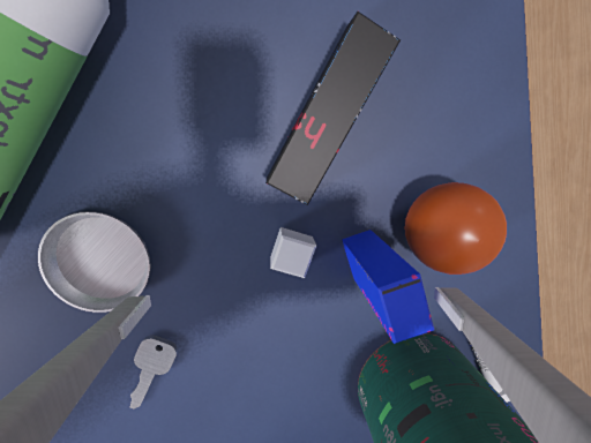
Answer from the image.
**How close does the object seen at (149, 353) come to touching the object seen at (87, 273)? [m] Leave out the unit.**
0.024

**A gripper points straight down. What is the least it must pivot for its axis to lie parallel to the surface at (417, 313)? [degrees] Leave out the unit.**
90

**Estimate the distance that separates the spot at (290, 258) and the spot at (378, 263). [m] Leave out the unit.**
0.042

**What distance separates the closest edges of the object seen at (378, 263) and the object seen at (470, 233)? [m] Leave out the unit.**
0.012

